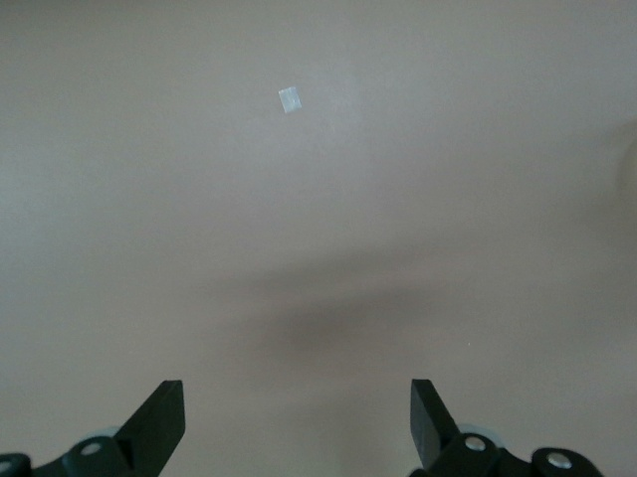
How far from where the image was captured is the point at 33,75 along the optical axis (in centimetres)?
52.5

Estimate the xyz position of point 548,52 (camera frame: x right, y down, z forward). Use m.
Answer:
(0.299, -0.252, 0.503)

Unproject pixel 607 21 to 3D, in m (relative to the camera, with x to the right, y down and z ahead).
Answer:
(0.369, -0.286, 0.495)

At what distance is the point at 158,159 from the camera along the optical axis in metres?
0.541

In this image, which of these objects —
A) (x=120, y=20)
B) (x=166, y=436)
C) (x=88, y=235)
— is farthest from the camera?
(x=88, y=235)

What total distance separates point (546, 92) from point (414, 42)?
0.190 m

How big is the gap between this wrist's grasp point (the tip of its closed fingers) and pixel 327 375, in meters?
0.451

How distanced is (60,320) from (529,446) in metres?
0.757

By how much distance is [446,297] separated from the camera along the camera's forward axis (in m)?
0.565

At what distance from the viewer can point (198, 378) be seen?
1.964 ft

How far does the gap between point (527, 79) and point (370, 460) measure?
2.000 feet

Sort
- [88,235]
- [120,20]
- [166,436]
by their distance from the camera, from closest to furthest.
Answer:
[166,436] < [120,20] < [88,235]

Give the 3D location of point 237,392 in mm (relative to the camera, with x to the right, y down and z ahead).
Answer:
(-132, 234, 601)

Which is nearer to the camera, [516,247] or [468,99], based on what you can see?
[468,99]

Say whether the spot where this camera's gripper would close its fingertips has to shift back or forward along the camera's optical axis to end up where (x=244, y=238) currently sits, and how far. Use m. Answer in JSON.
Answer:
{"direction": "forward", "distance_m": 0.393}

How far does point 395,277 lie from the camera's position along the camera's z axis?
0.562 meters

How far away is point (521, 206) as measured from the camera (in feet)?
1.769

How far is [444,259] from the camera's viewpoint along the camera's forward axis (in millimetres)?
555

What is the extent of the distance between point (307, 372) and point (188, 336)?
18.9 cm

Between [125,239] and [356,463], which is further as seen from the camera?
[356,463]

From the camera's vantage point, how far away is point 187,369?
0.596 meters

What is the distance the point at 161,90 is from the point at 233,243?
9.11 inches

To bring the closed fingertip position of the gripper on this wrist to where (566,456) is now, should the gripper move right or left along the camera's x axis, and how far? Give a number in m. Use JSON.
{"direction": "right", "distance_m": 0.071}

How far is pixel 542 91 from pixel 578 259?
242 millimetres

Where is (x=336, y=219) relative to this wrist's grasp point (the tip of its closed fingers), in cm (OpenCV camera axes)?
(3.2, -9.6, 38.4)

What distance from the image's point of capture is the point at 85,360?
0.599 m
